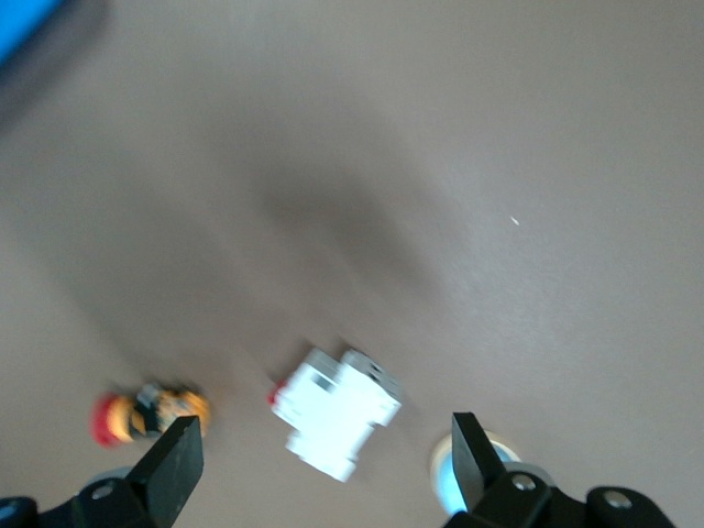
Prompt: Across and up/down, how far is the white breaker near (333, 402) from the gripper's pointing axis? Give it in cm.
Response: left 0.2, down 4.6

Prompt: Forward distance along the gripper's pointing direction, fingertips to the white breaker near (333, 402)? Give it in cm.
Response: 11.9

